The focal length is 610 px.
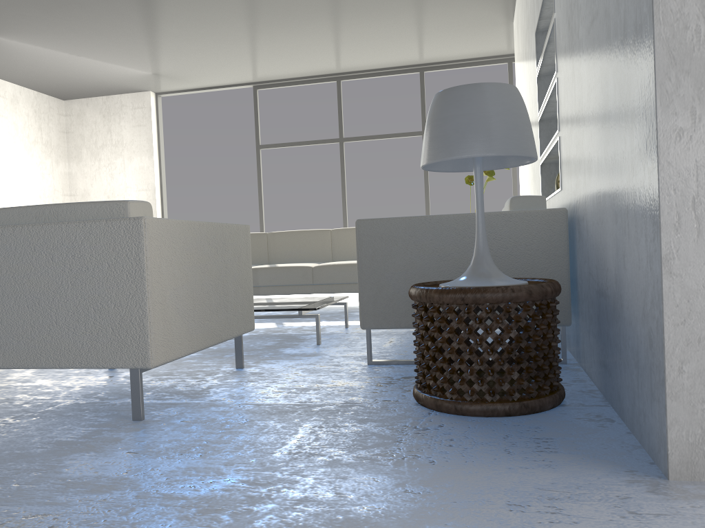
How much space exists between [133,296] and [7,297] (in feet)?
1.38

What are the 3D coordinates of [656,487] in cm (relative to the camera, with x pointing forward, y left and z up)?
(115, -57, -42)

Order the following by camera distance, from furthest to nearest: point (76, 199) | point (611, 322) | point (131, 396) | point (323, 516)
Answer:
point (76, 199) > point (131, 396) > point (611, 322) > point (323, 516)

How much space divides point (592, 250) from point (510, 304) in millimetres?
443

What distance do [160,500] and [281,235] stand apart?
13.4 feet

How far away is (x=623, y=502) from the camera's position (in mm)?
1085

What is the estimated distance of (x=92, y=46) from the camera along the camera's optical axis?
5.76 meters

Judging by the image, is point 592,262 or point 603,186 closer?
point 603,186

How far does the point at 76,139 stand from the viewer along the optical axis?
7628mm

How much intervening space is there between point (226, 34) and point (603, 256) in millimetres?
4772

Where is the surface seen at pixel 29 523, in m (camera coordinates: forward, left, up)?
(1.11, 0.59, -0.47)

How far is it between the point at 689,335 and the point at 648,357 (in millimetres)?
144

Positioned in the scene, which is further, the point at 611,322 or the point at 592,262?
the point at 592,262

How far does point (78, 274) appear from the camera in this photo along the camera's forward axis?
1789 millimetres

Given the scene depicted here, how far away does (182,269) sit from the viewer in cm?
194

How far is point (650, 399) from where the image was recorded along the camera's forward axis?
1285mm

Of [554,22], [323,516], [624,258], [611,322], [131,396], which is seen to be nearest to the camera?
[323,516]

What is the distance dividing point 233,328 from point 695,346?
5.23ft

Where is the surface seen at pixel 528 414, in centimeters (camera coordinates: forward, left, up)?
(166, -48, -41)

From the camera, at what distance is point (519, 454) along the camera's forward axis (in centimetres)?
135

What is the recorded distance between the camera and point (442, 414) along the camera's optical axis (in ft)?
5.60

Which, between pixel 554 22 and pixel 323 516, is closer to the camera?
pixel 323 516

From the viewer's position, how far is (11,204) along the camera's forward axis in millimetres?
6727
